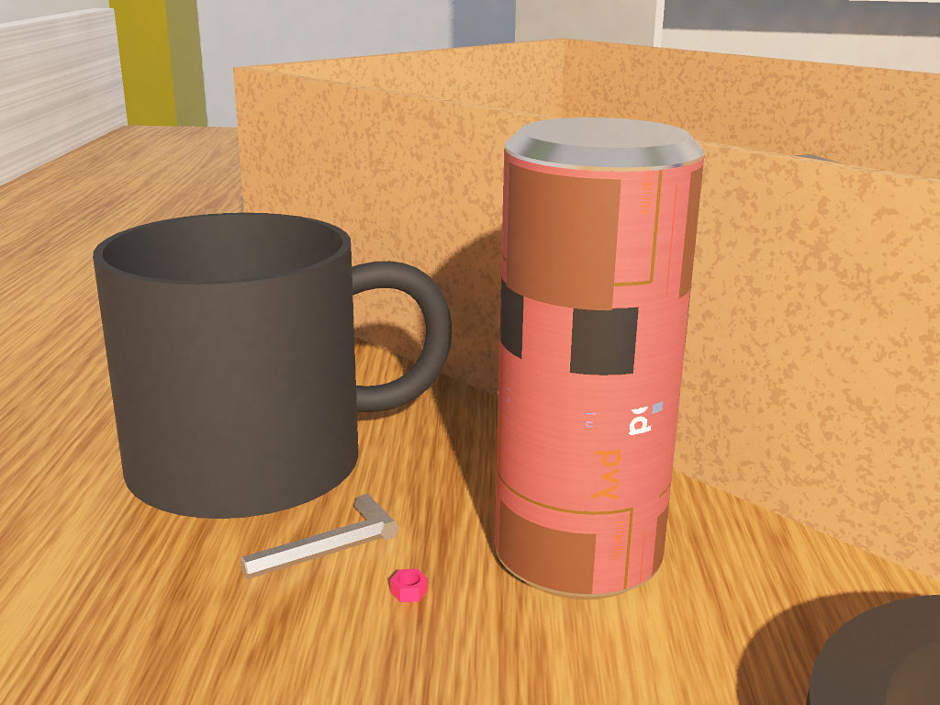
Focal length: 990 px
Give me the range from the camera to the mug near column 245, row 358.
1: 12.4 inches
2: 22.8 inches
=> 1
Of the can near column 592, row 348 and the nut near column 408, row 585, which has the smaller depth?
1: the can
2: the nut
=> 1
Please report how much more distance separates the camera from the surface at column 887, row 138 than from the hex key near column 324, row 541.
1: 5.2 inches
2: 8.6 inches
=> 2
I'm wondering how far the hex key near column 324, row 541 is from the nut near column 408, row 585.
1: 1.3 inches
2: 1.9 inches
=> 1
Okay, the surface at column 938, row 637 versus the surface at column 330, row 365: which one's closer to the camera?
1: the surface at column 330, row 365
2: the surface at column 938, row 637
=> 2
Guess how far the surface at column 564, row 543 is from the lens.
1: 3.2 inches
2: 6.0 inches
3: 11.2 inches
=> 3
